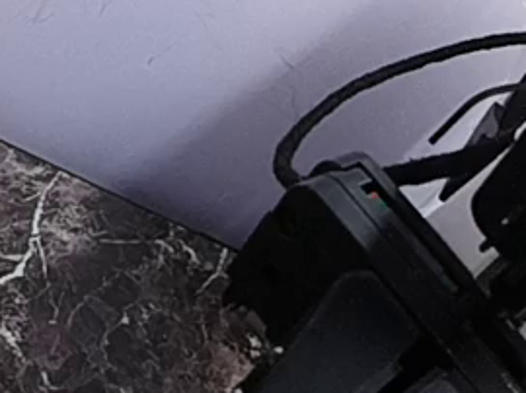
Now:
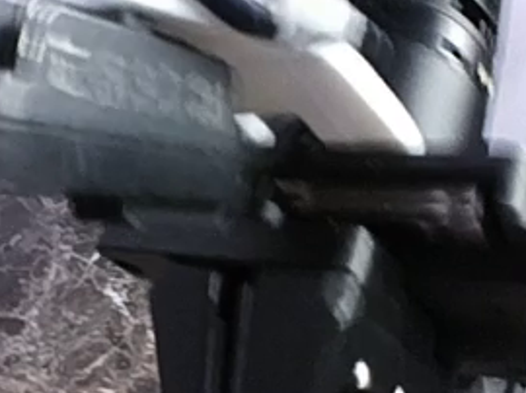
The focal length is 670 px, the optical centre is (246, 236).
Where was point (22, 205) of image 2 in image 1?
out of view
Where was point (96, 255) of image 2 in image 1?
out of view
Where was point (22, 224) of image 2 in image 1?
out of view
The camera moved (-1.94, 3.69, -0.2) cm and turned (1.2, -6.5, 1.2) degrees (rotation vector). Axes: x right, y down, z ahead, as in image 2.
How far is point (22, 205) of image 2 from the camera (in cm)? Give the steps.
Same point in image 1: out of view, so can't triangulate
Depth ≈ 45.7 cm
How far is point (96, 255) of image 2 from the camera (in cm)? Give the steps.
Same point in image 1: out of view, so can't triangulate
Depth ≈ 44.5 cm
